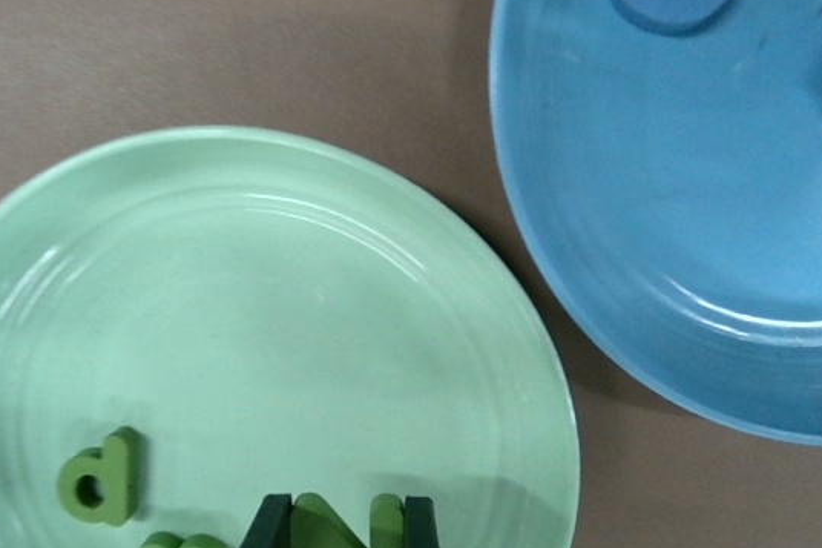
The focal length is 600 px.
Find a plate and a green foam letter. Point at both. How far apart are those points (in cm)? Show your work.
Plate: at (247, 297), depth ≈ 18.3 cm
Green foam letter: at (97, 481), depth ≈ 19.8 cm
Gap across the image ≈ 8.1 cm
Depth gap = 19.8 - 18.3 = 1.5 cm
Straight-line distance = √(gap across the image² + depth gap²) = √(8.1² + 1.5²) = 8.2 cm
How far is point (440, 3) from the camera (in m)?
0.17
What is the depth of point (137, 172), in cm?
16.0
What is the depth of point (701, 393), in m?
0.16
